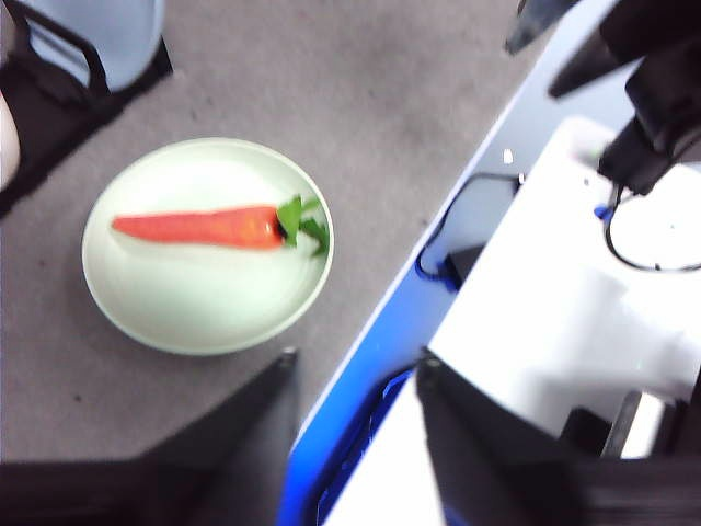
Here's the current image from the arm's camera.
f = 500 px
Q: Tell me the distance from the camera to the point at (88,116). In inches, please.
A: 18.1 in
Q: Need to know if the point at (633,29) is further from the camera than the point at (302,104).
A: no
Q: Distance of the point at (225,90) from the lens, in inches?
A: 20.2 in
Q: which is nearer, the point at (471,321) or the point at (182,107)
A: the point at (471,321)
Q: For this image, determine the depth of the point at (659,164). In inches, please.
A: 18.0 in
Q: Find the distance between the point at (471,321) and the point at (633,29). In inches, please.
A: 9.7 in
